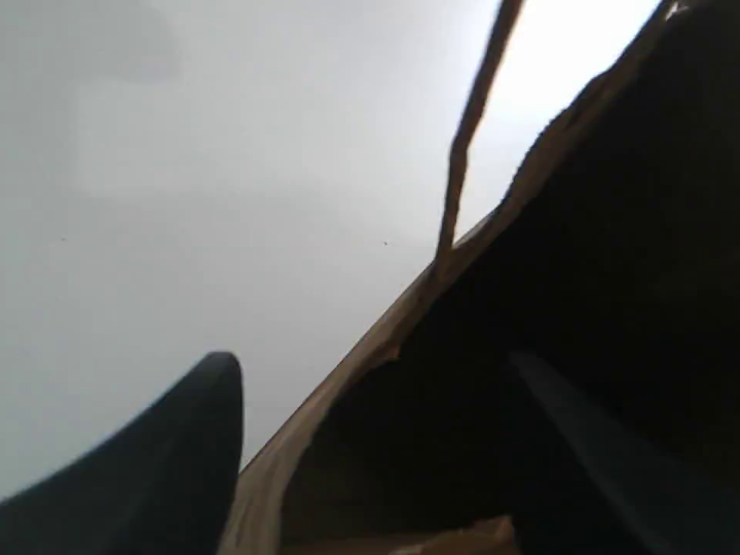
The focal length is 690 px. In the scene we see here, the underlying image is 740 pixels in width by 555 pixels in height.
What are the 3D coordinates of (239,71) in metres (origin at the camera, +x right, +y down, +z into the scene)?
(-0.090, -0.142, 0.473)

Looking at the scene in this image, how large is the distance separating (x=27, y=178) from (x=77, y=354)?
0.116 metres

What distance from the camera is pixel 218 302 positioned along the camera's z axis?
415mm

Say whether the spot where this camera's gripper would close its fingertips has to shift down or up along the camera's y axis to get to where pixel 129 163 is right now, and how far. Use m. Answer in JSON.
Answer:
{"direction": "up", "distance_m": 0.094}

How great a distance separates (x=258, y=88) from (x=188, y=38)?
6.1 cm

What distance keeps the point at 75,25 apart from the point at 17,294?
191 mm

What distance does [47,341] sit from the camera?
1.285ft

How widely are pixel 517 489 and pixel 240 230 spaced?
1.124 feet

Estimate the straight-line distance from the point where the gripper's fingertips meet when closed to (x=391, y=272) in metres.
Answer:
0.318

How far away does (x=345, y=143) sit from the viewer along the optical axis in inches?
18.36

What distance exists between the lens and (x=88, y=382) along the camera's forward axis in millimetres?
388

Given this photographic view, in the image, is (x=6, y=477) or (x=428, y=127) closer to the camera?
(x=6, y=477)

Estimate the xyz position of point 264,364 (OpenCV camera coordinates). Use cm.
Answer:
(-6.1, 5.0, 40.7)

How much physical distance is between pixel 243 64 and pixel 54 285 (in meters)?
0.193

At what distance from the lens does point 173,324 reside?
0.407m

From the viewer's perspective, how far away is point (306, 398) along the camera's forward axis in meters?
0.405

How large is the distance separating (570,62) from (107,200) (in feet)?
1.141

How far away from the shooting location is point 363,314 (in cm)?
42.7

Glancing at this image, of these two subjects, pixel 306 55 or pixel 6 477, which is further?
pixel 306 55

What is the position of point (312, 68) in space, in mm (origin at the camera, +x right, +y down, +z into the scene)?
(-41, -147, 483)

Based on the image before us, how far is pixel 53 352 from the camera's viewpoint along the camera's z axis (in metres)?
0.391

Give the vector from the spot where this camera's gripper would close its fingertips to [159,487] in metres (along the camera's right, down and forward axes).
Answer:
(-0.024, 0.000, -0.047)

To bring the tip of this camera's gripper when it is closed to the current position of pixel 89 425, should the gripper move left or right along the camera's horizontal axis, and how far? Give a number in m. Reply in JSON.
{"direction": "left", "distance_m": 0.153}

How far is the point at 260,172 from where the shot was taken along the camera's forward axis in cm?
44.9
